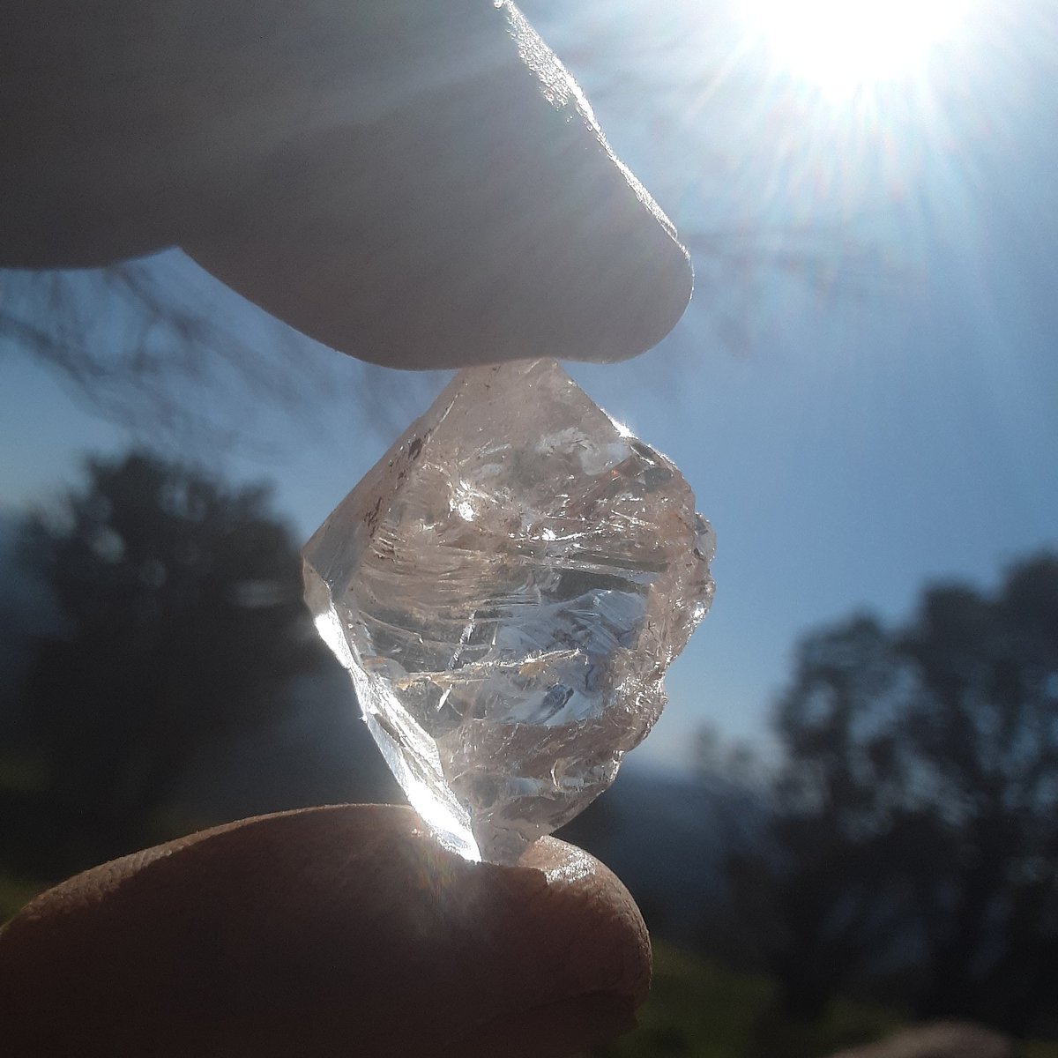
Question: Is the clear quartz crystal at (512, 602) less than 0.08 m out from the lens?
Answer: Yes

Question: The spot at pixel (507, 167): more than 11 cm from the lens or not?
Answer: No

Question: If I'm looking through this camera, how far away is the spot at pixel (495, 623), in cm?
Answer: 6.1 cm

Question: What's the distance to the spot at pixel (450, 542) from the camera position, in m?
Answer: 0.060 m

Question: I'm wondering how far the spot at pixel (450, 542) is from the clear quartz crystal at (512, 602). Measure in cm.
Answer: 0.6 cm

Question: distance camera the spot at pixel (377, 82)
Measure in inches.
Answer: 1.8 in

